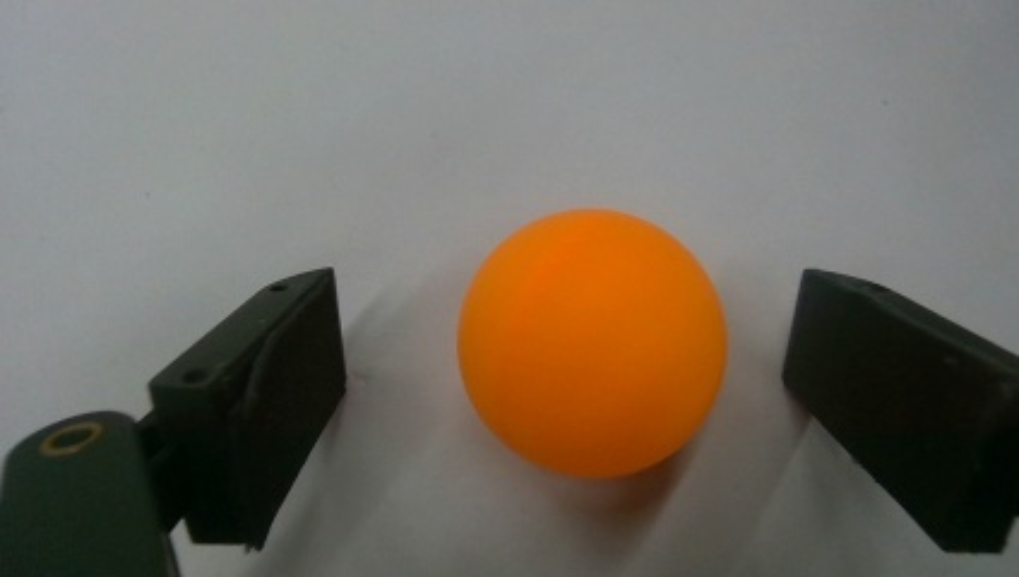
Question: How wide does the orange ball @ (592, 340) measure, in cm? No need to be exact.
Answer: 4

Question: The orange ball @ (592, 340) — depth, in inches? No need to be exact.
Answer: 3

